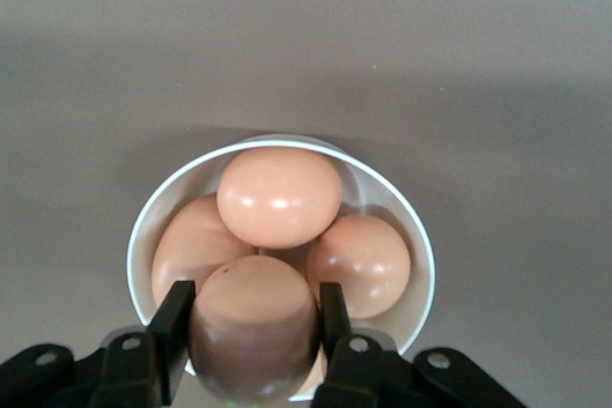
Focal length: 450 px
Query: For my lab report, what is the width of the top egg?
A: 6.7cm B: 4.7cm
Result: B
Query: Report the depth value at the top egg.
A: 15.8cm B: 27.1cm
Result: A
